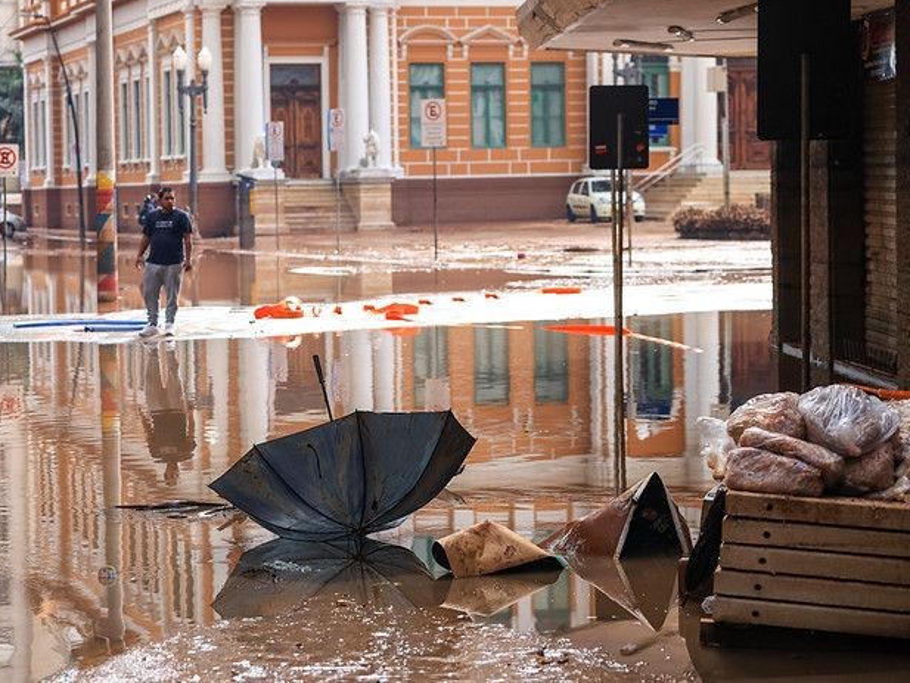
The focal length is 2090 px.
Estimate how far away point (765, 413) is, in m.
8.578
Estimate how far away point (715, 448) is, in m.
9.797
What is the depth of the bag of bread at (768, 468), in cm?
818.8
